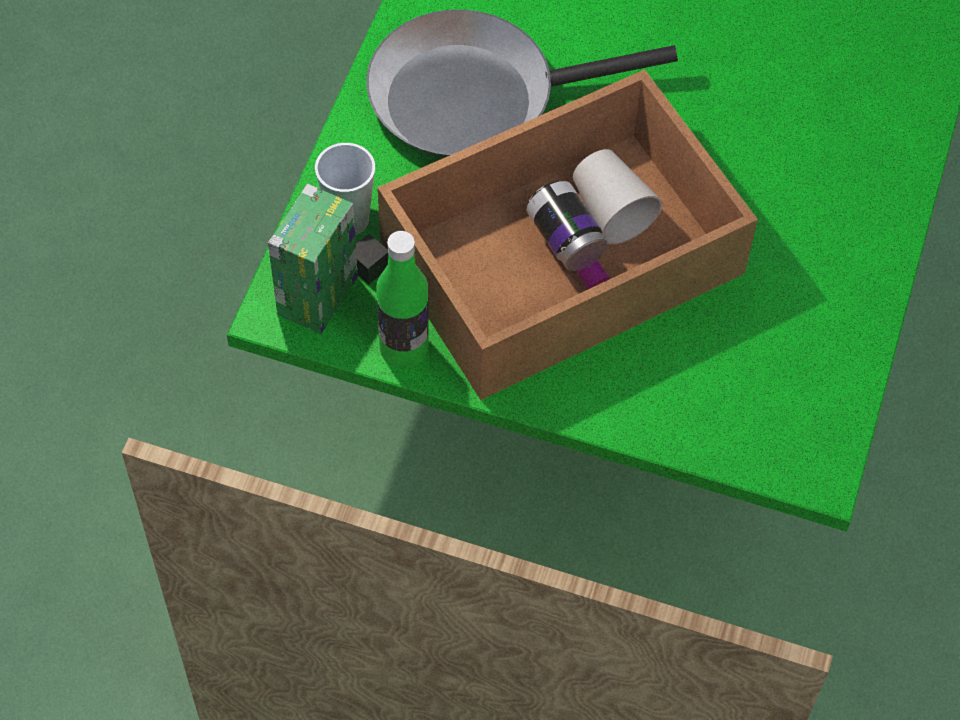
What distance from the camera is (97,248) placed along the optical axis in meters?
3.444

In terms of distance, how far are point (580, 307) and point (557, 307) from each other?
0.099ft

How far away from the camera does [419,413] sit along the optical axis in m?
3.292

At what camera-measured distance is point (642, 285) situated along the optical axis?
2412mm

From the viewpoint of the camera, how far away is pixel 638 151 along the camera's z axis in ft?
8.604

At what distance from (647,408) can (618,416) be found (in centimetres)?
3.7

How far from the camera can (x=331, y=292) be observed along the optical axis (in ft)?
8.023

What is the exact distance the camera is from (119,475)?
3.226m

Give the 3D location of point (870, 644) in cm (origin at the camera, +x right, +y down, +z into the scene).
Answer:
(60.0, 43.7, 310.1)

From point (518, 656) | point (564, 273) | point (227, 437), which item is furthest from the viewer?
point (227, 437)

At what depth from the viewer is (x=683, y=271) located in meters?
2.438

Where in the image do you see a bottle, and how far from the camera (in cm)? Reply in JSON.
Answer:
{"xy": [402, 305], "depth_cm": 233.3}

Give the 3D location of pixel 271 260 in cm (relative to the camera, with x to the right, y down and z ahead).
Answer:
(-24.6, -11.7, 238.2)

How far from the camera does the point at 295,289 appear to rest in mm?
2412

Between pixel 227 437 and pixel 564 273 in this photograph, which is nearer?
pixel 564 273

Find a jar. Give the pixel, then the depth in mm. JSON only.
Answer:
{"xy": [567, 225], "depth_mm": 2453}

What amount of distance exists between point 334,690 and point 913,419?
1.155m

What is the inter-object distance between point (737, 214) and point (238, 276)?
1213 mm

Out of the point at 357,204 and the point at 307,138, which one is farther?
the point at 307,138
